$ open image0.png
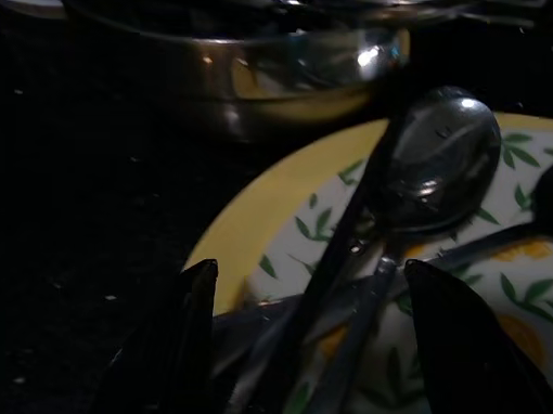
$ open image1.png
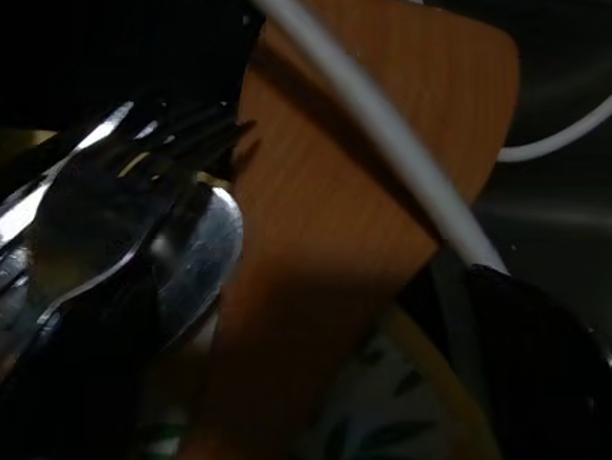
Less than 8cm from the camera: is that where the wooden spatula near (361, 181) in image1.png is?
No
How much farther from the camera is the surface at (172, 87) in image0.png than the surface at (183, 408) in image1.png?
6.4cm
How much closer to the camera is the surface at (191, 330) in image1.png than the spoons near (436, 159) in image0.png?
3.7cm
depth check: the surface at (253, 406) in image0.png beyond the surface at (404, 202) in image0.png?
No
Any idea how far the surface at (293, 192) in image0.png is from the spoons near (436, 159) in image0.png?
5.2cm
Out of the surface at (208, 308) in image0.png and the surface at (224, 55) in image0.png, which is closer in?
The surface at (208, 308) in image0.png
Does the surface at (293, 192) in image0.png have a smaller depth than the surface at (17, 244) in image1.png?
No
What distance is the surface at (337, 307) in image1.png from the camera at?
11.8cm
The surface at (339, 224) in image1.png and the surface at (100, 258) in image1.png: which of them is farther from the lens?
The surface at (339, 224) in image1.png
